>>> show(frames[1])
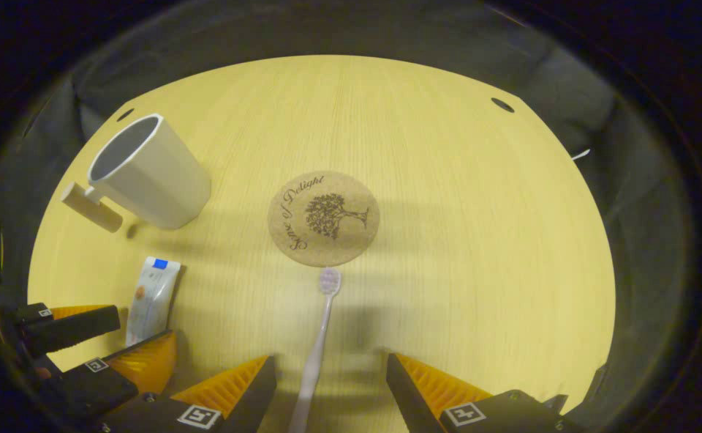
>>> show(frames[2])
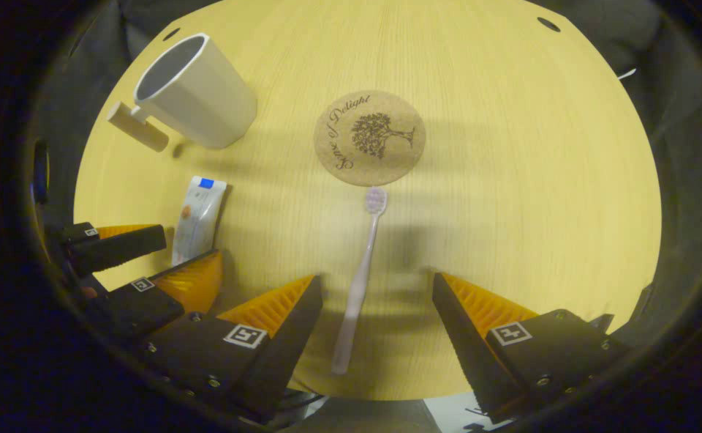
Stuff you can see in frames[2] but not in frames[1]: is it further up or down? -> Down
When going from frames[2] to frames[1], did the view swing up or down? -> Up
